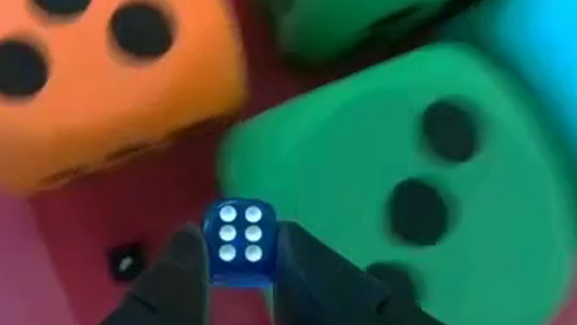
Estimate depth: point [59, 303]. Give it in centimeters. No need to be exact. About 21 cm
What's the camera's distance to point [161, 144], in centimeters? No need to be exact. About 18 cm
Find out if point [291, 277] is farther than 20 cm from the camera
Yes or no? No
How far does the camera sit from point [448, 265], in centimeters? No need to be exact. About 15 cm
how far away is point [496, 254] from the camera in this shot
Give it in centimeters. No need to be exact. About 15 cm
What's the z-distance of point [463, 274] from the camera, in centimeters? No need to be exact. About 15 cm
